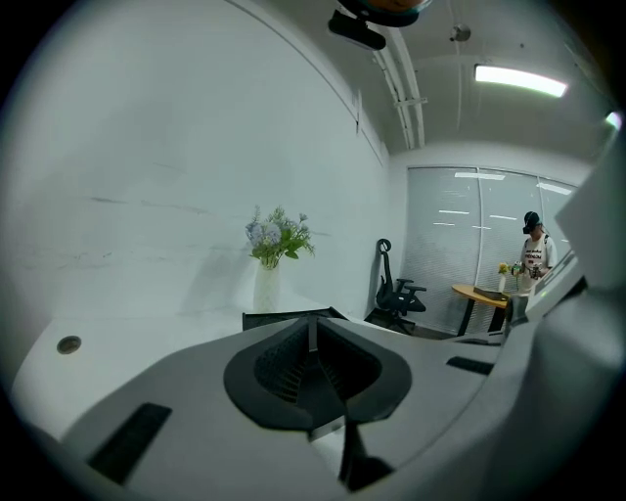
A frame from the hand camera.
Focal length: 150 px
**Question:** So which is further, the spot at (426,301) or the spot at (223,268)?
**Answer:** the spot at (426,301)

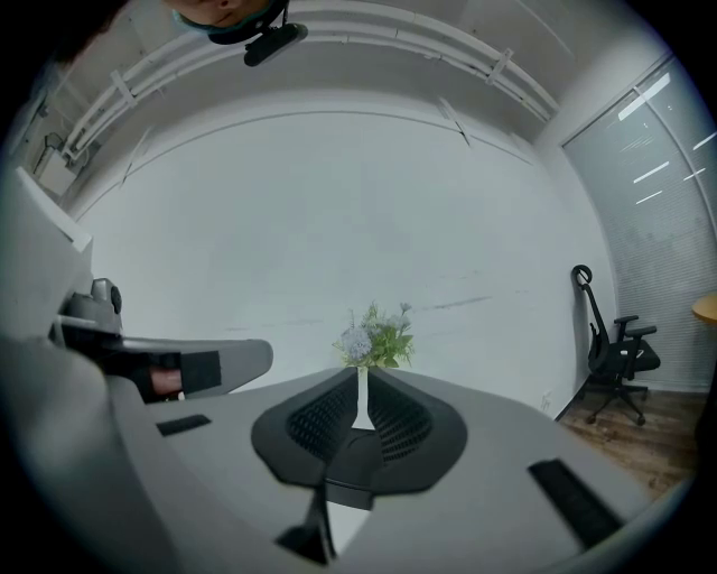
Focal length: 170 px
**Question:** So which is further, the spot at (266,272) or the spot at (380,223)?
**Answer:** the spot at (380,223)

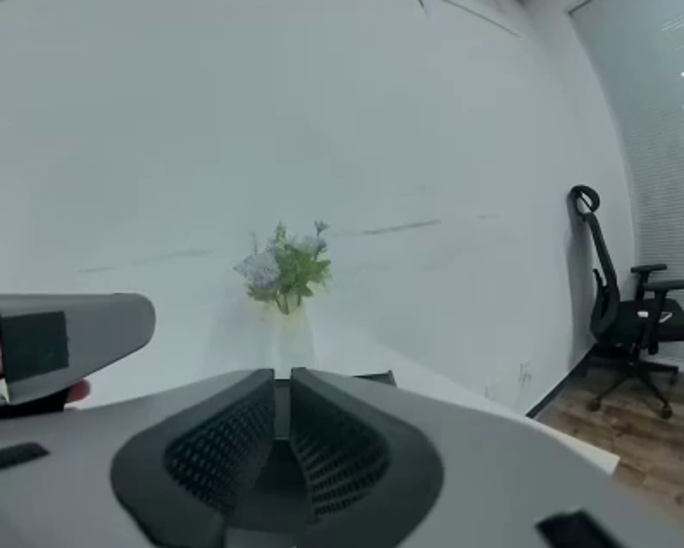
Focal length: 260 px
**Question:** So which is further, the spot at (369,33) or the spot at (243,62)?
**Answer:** the spot at (369,33)

